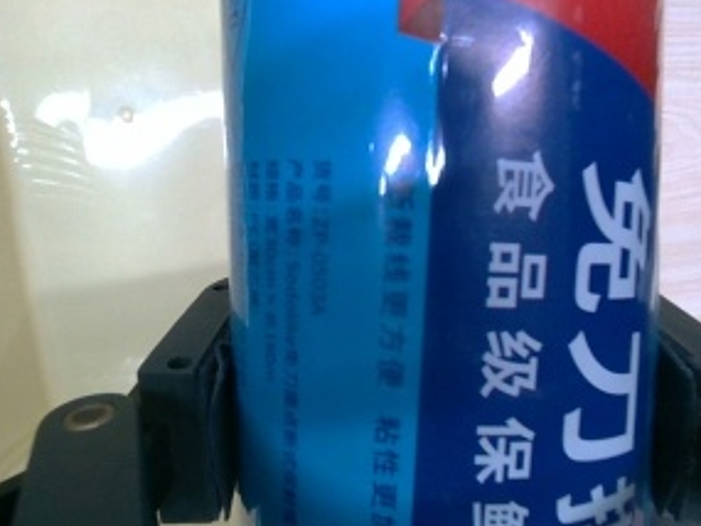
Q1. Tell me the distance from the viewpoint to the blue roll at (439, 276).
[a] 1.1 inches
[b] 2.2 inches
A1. [b] 2.2 inches

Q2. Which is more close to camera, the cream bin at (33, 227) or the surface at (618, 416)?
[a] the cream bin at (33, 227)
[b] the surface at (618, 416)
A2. [b] the surface at (618, 416)

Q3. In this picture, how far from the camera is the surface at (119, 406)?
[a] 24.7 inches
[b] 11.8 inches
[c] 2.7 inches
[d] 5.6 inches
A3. [c] 2.7 inches

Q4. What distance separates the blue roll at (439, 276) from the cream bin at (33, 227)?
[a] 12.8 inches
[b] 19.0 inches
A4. [a] 12.8 inches

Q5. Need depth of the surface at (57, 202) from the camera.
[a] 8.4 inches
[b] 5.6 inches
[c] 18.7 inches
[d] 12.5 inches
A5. [d] 12.5 inches

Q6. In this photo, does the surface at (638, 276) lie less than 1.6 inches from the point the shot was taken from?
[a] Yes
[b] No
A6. [b] No

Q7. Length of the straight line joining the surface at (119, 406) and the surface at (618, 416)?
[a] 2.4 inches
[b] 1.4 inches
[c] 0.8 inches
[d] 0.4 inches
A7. [a] 2.4 inches

